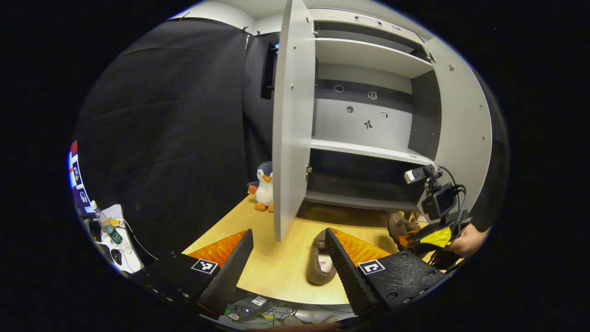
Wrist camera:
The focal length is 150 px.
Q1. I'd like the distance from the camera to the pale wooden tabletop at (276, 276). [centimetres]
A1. ~26.9 centimetres

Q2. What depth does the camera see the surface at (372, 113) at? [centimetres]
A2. ~55.8 centimetres

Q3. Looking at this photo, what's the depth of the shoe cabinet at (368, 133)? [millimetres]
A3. ~599 millimetres

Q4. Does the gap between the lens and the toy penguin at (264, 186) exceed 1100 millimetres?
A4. no

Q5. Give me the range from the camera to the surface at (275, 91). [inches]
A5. ~7.1 inches

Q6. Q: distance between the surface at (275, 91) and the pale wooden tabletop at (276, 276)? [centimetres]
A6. ~43.8 centimetres

